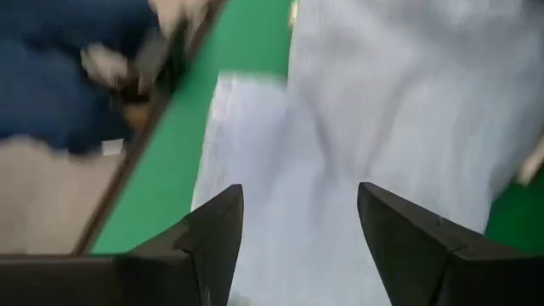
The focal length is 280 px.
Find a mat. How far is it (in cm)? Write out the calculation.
Pixel: (383, 127)
Edge pixels: (202, 152), (530, 152)
Apparent size = 530 - 202 = 328 px
Actual size ≈ 31.8 cm
Depth = focal length · actual size / apparent size = 280 · 31.8 / 328 = 27.1 cm
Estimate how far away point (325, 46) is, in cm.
29.1
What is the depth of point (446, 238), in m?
0.063
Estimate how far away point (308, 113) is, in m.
0.293
